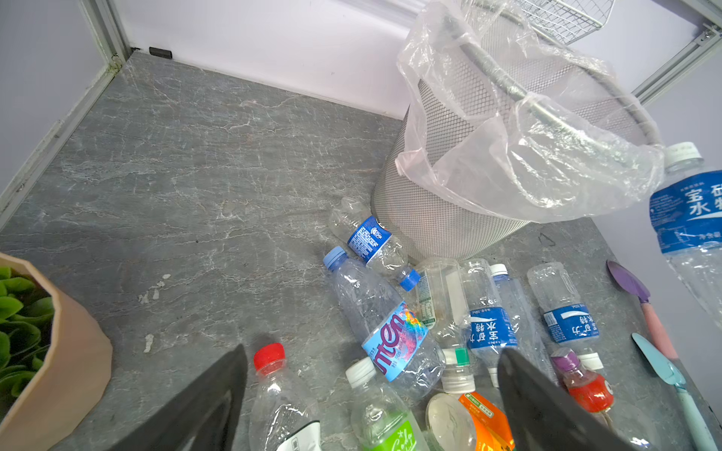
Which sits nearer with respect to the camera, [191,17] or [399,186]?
[399,186]

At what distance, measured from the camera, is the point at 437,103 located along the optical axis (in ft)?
0.773

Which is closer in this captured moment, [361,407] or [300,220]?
[361,407]

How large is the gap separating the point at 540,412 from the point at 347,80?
631 millimetres

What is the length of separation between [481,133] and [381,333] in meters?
0.223

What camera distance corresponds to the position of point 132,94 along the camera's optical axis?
0.420m

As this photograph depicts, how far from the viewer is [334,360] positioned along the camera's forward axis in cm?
31.6

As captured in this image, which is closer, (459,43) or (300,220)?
(459,43)

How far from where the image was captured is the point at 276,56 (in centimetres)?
53.2

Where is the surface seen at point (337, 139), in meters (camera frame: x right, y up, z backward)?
(-0.058, 0.158, -0.526)

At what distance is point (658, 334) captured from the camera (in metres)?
0.515

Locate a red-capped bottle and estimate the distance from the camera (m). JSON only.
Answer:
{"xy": [273, 389], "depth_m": 0.256}

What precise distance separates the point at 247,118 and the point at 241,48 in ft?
0.511

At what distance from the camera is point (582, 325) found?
40.2cm

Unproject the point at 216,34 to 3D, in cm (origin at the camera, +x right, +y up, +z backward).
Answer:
(-29.2, 34.1, -49.3)

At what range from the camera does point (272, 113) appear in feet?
1.658

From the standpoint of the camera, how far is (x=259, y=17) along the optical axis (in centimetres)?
47.7

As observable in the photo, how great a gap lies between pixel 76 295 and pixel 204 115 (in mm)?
306
